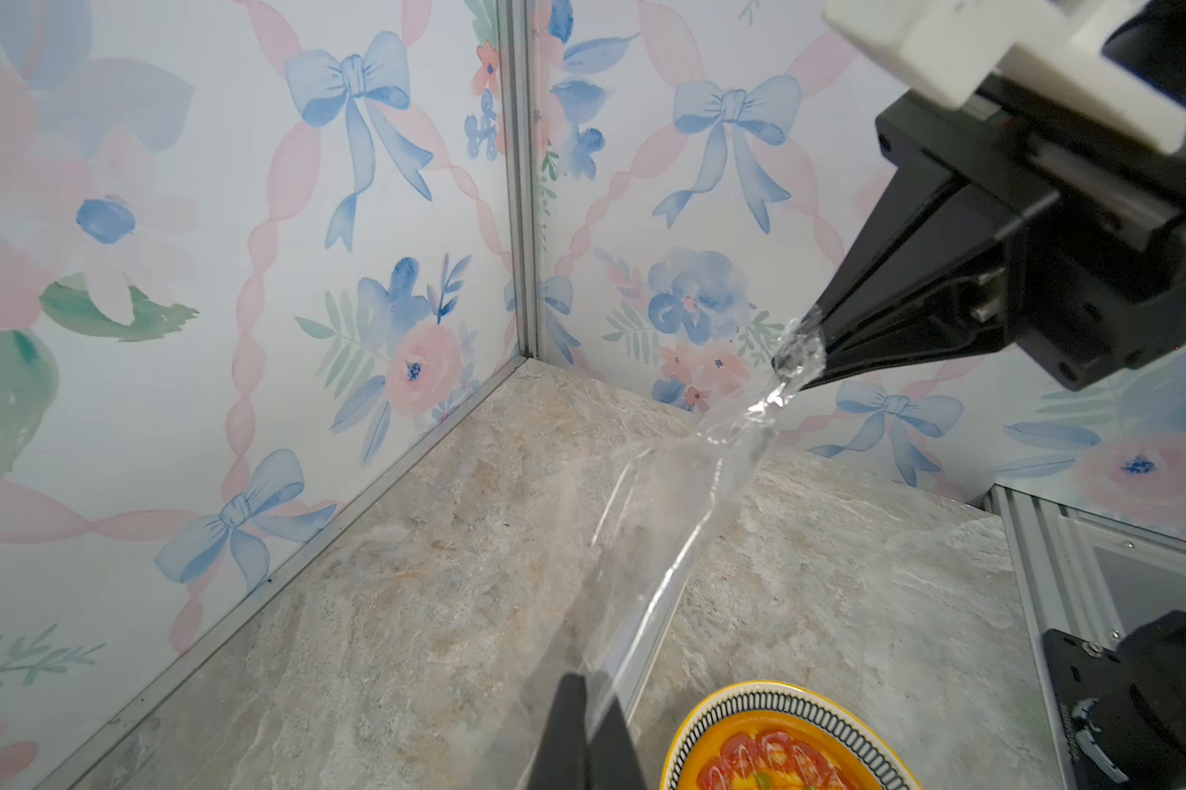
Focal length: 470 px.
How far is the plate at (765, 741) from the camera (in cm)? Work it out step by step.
True size ≈ 18.0 cm
Edges: (667, 758), (897, 758)
Size in pixels = 897 - 667 = 230 px
Depth = focal length · true size / size in pixels = 470 · 18.0 / 230 = 36.8 cm
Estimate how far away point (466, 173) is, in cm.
62.6
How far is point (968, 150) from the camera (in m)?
0.145
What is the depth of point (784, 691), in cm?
39.8
